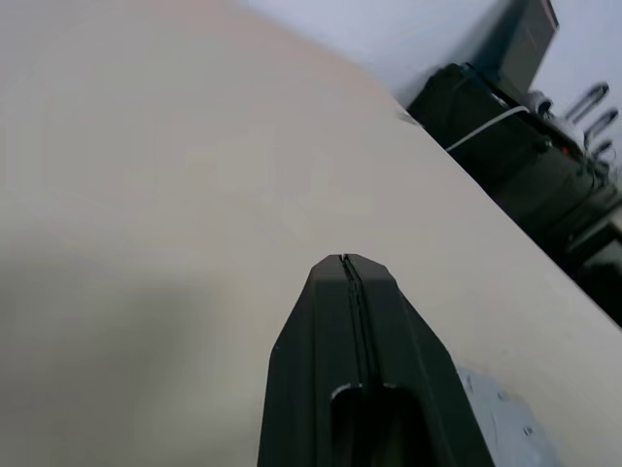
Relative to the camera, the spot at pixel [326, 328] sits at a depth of 0.065 m.
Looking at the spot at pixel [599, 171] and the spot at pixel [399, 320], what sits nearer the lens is the spot at pixel [399, 320].
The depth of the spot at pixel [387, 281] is 0.076 m.
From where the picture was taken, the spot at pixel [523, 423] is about 0.233 m away.
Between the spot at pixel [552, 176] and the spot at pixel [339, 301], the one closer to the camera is the spot at pixel [339, 301].
